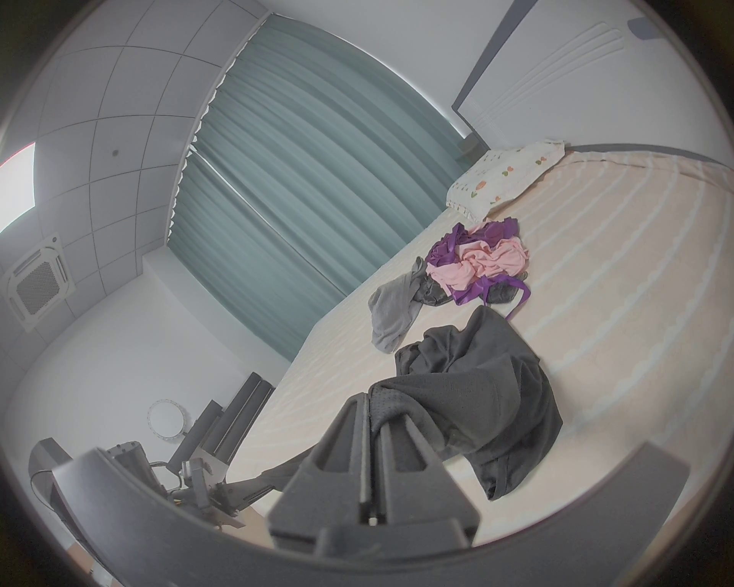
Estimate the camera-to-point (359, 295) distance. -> 134 centimeters
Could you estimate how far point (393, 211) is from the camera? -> 155 centimeters
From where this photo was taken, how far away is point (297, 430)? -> 58 centimeters
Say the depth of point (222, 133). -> 136 centimeters
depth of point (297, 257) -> 192 centimeters
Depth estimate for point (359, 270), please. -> 187 centimeters
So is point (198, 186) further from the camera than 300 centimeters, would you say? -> no
